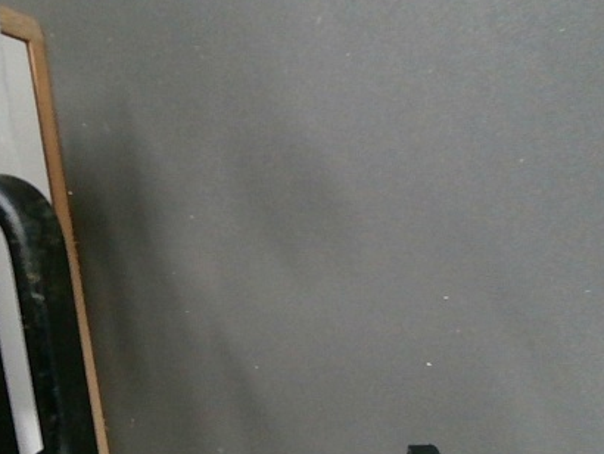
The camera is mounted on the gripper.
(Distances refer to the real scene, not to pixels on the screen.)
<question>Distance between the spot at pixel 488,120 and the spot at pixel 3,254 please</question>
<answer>Straight line: 0.19 meters.</answer>
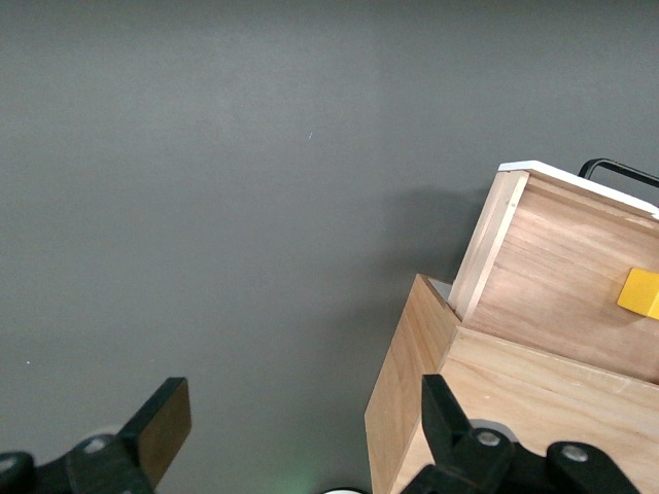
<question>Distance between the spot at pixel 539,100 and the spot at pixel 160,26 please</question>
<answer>Straight line: 0.52 meters.</answer>
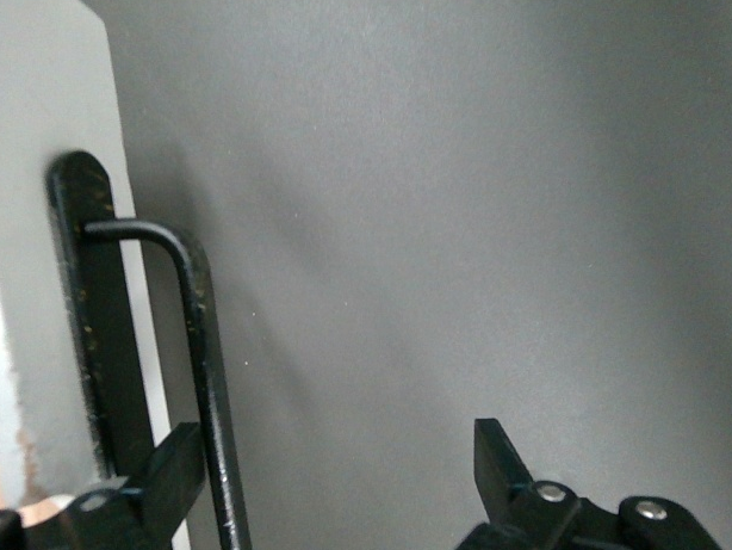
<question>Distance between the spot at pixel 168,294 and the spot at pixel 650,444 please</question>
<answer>Straight line: 0.33 meters.</answer>
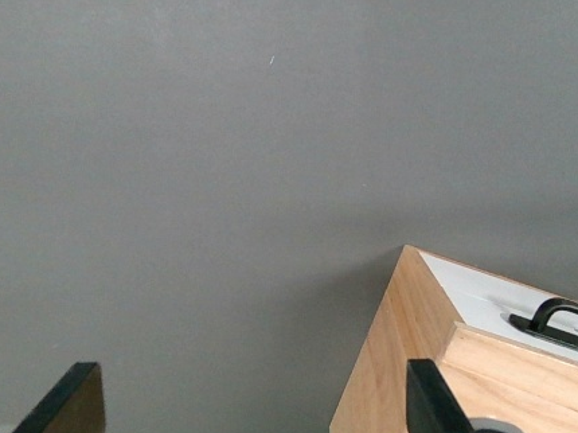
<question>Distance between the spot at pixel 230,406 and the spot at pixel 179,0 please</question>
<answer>Straight line: 0.48 meters.</answer>
